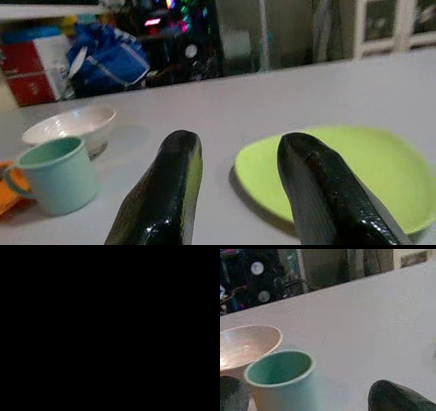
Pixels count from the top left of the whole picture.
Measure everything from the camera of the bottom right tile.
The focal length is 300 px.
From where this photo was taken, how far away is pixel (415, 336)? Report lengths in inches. Roughly 20.8 inches from the viewpoint.
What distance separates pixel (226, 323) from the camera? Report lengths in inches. Somewhere near 29.4 inches.
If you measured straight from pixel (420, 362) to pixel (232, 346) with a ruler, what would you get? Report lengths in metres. Straight line: 0.305 metres.
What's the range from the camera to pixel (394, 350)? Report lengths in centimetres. Close to 49.3 centimetres.
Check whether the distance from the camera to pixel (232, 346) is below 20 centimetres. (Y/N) N
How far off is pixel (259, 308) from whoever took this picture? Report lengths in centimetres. Around 82.0 centimetres.
